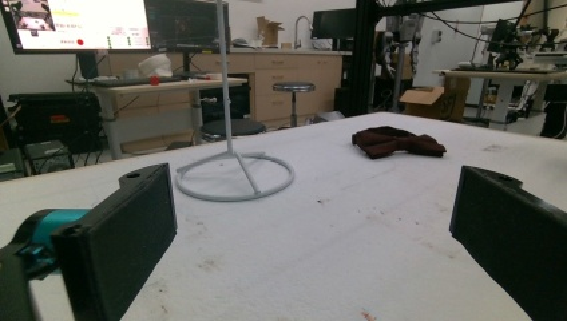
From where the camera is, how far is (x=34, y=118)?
216.3 centimetres

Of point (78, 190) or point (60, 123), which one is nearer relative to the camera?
point (78, 190)

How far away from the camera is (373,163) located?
38.9cm

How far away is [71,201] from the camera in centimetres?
28.5

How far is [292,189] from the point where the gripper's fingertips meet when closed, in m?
0.20

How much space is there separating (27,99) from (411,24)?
11.788ft

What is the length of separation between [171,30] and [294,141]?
1.62m

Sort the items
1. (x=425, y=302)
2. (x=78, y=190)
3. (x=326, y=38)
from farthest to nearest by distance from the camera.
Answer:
(x=326, y=38) > (x=78, y=190) > (x=425, y=302)

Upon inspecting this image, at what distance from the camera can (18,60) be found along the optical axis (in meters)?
2.20

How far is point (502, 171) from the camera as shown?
1.205 feet

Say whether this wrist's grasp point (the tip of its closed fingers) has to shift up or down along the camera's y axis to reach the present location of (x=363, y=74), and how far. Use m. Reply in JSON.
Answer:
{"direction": "up", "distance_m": 0.465}

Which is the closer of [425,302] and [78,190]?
[425,302]

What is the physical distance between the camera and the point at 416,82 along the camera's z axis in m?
3.92

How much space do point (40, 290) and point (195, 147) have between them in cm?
29.3

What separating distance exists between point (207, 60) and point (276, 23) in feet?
4.24

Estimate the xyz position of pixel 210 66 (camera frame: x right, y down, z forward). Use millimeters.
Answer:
(-551, -711, 2185)

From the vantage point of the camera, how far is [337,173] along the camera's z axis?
35.8cm

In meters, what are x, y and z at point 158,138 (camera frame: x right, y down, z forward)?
(-1.039, -0.184, 2.404)

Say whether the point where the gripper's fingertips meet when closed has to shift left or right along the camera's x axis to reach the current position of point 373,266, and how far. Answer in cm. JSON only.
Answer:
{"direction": "right", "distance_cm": 5.3}

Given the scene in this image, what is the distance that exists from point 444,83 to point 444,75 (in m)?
0.34

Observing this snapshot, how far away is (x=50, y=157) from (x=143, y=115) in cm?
53.9

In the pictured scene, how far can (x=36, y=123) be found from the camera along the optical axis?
85.94 inches

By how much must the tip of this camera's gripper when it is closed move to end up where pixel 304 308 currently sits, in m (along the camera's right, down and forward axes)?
(0.002, 0.078, 0.053)

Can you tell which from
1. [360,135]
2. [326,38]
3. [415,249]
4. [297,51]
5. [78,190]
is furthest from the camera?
[326,38]

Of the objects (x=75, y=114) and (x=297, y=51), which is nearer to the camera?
(x=75, y=114)

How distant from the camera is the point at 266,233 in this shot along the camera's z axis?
0.776ft

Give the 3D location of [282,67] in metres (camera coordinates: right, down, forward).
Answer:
(-0.009, -0.979, 3.056)
